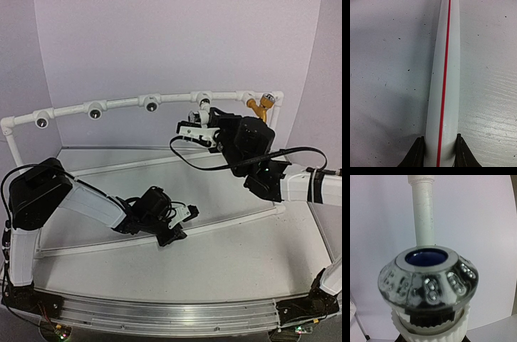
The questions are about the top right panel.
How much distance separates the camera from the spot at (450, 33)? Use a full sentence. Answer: The z-distance from the camera to the spot at (450, 33) is 13.0 centimeters.
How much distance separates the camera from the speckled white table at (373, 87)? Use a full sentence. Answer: The z-distance from the camera to the speckled white table at (373, 87) is 12.5 centimeters.
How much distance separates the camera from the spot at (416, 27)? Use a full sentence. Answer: The z-distance from the camera to the spot at (416, 27) is 14.6 centimeters.
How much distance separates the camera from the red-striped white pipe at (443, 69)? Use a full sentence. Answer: The z-distance from the camera to the red-striped white pipe at (443, 69) is 11.3 centimeters.
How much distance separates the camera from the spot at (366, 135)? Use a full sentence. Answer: The z-distance from the camera to the spot at (366, 135) is 10.7 centimeters.
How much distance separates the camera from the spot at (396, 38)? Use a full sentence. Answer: The z-distance from the camera to the spot at (396, 38) is 14.4 centimeters.
